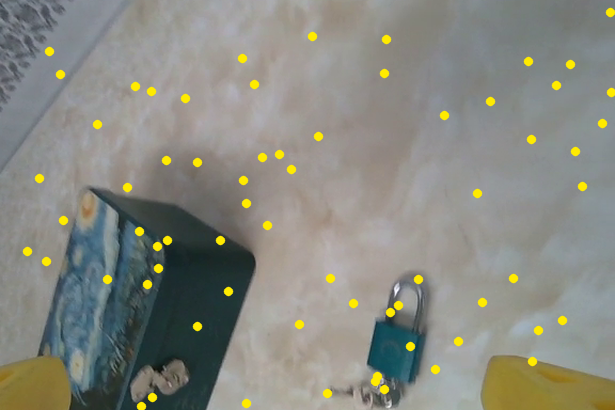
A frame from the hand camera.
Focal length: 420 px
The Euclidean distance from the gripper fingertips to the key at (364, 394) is 0.147 m.
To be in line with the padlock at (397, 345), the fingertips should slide 0.059 m right.
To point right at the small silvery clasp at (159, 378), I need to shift 0.070 m left and 0.126 m down.
